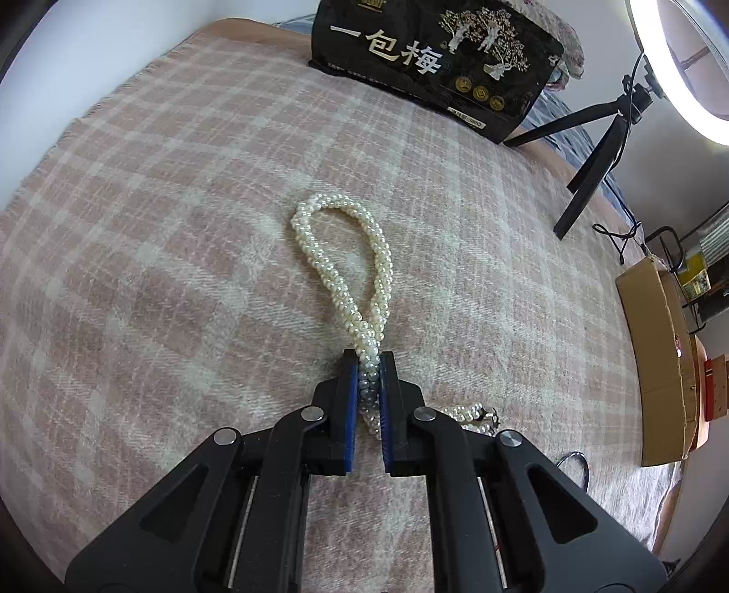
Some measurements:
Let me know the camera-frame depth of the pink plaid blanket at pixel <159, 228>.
From the viewpoint of this photo, the pink plaid blanket at pixel <159, 228> is 110 mm away.
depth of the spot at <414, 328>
From the viewpoint of this photo, the spot at <414, 328> is 135 mm away.
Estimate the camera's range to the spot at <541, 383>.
From the viewpoint of this photo, the spot at <541, 383> is 147 mm away.
